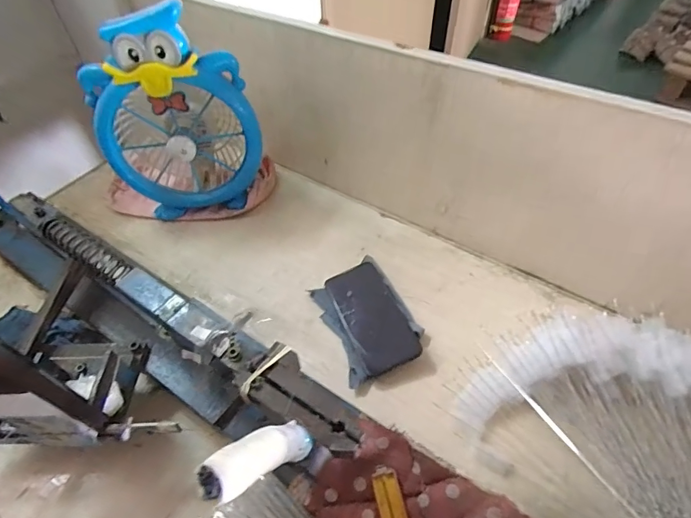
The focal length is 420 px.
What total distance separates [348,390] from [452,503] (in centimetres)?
17.3

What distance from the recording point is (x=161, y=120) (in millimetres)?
650

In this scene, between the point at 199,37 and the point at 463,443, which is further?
the point at 199,37

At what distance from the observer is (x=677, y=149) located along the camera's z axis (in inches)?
15.78

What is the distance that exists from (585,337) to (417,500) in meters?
0.259

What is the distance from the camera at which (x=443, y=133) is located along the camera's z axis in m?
0.548

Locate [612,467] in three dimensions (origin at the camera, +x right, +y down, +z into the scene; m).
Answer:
(0.280, 0.219, 0.431)

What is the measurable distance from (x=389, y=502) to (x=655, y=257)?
40.3 centimetres

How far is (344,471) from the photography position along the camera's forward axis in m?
0.395

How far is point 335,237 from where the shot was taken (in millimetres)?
666

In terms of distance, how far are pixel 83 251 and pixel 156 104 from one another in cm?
23.9

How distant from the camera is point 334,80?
575 millimetres

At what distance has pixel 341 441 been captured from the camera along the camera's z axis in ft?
1.063

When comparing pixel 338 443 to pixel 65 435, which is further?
pixel 65 435

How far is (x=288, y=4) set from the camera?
136.3 centimetres

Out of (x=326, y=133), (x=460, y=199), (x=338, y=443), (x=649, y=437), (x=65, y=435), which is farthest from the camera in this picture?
(x=326, y=133)

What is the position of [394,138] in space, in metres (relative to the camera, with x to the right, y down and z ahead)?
(0.070, -0.172, 0.593)

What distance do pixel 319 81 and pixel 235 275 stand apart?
313 mm

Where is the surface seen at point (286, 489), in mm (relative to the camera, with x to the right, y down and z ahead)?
(-58, 228, 412)

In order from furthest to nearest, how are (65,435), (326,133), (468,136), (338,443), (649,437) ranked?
(326,133), (468,136), (649,437), (65,435), (338,443)

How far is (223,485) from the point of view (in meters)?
0.224

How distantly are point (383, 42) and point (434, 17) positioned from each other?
1.799m
